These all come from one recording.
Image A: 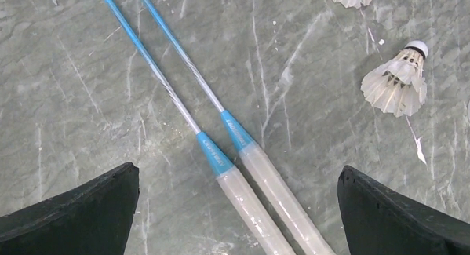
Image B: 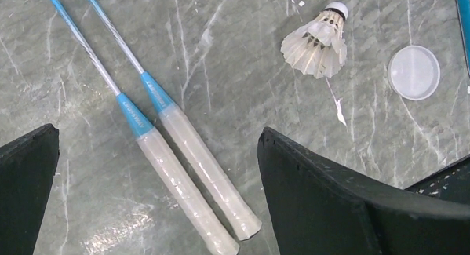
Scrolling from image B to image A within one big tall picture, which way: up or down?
Up.
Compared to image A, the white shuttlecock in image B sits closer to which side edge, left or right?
Left.
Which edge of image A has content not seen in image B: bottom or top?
Top.
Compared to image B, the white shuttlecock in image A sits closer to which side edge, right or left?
Right.
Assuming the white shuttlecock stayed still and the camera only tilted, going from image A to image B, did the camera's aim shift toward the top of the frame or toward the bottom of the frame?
Toward the bottom of the frame.
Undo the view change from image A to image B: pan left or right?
Left.
